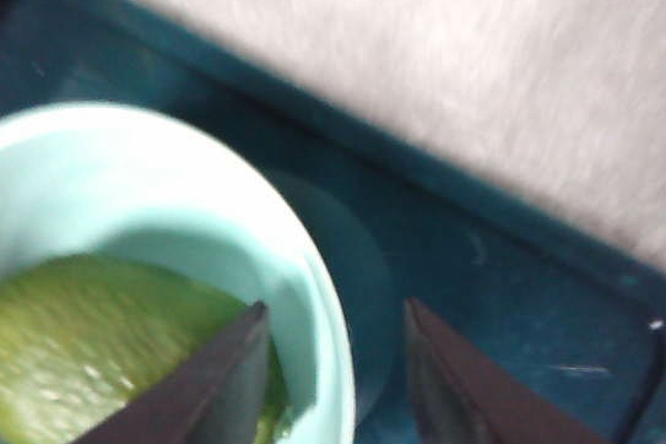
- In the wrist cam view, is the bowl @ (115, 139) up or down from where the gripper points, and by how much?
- up 4 centimeters
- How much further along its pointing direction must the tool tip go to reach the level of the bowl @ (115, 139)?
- 2 centimeters
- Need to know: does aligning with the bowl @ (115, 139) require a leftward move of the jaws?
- yes
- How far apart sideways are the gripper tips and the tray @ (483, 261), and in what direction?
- right 4 centimeters
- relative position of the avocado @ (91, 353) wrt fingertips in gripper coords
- left 6 centimeters, down 1 centimeter, back 0 centimeters
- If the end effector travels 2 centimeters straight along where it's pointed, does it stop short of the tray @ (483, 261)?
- yes
